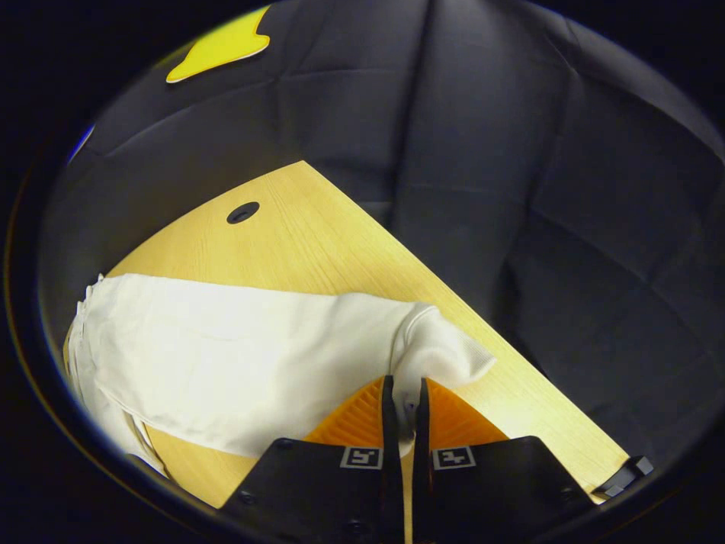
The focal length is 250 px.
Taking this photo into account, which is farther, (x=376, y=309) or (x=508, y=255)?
(x=508, y=255)

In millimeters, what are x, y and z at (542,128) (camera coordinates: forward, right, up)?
(242, 271, 268)

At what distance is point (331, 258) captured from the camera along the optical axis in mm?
231

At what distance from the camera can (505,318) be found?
527 mm

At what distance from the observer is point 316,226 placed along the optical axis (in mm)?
271

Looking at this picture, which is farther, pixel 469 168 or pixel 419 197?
pixel 419 197

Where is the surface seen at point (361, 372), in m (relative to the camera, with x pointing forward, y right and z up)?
(0.145, -0.002, -0.073)

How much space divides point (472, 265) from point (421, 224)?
0.526 feet

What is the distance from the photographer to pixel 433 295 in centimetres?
18.5

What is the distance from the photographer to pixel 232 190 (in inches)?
15.41

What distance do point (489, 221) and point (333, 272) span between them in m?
0.360

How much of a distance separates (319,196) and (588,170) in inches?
16.60

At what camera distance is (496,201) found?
1.264ft

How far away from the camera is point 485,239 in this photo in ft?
1.496

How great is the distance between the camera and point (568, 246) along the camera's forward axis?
316 mm

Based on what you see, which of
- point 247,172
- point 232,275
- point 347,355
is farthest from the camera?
point 247,172

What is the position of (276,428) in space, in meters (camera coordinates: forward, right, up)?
(0.123, -0.062, -0.114)

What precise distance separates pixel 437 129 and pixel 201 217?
432mm

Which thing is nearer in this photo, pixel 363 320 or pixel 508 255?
pixel 363 320

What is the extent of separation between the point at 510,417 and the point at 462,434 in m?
0.078

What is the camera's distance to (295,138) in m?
0.387

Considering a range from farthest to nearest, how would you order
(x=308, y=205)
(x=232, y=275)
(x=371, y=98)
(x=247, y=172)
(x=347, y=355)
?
1. (x=247, y=172)
2. (x=371, y=98)
3. (x=308, y=205)
4. (x=232, y=275)
5. (x=347, y=355)

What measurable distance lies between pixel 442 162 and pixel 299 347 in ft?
1.308
